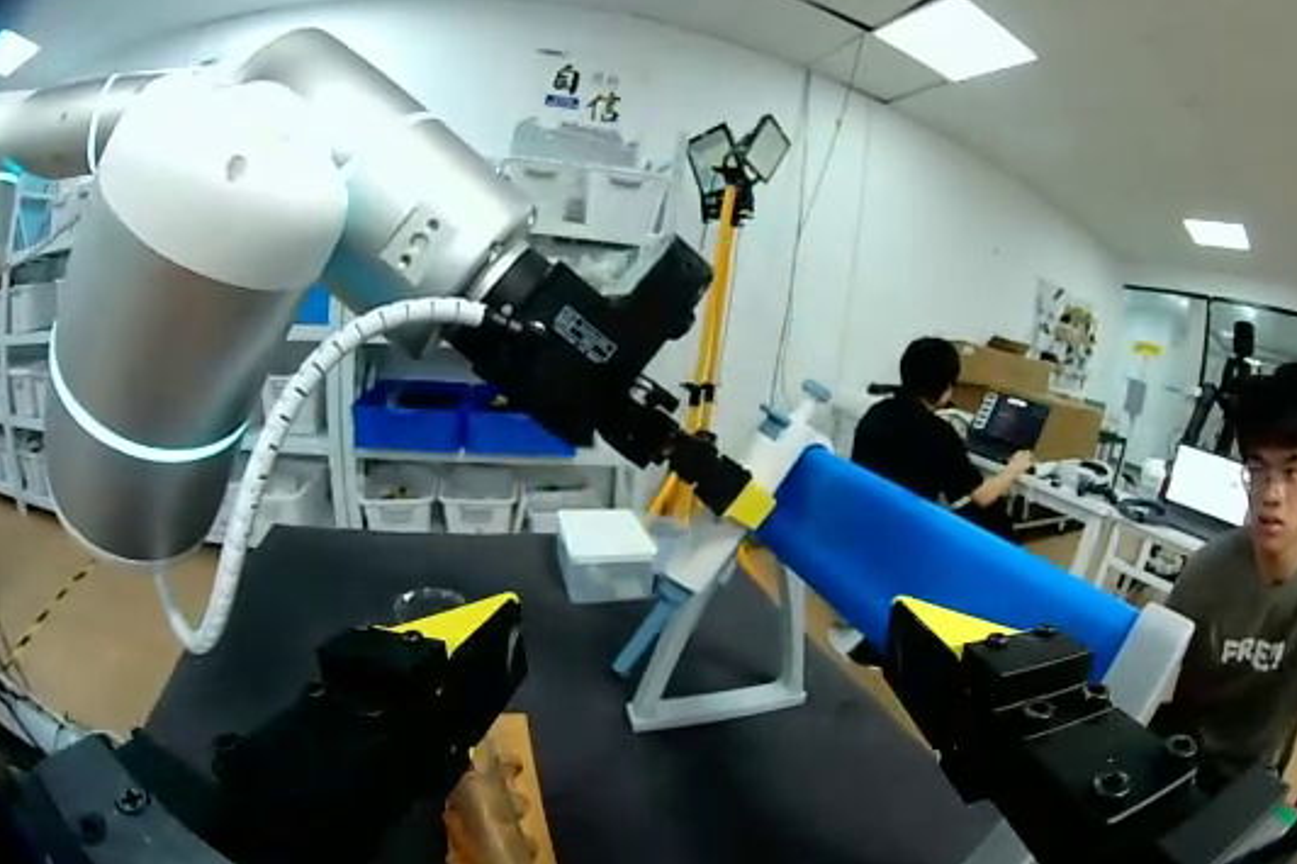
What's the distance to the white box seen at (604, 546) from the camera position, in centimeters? 57.3 centimeters
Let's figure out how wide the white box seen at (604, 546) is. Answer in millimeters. 109 millimeters
